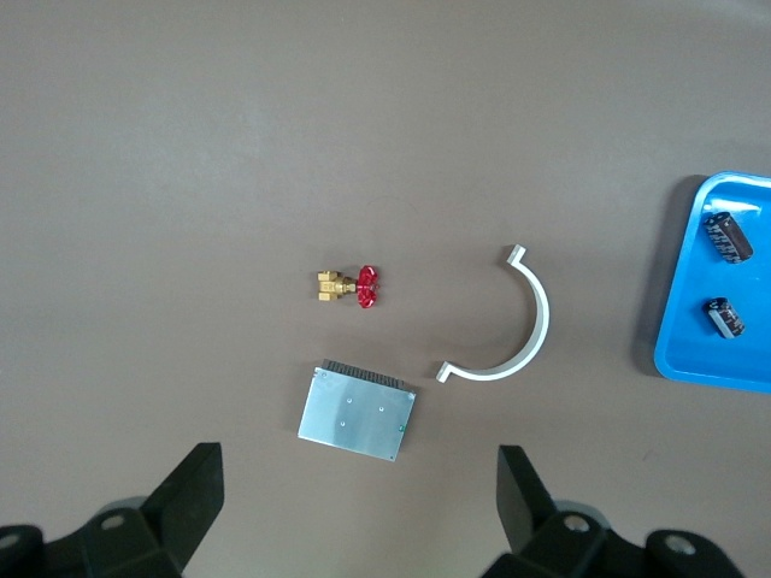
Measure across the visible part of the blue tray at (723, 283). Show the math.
Actual span ≈ 26.4 cm
Edges: (710, 176), (710, 385)
Span in pixels = 385 - 176 = 209 px
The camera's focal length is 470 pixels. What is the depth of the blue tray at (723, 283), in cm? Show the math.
Depth = focal length × actual span / span in pixels = 470 × 26.4 / 209 = 59.4 cm
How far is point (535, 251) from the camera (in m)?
0.593
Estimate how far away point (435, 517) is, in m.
0.658
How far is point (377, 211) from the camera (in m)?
0.582
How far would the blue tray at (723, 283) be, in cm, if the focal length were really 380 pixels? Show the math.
Depth = focal length × actual span / span in pixels = 380 × 26.4 / 209 = 48.0 cm
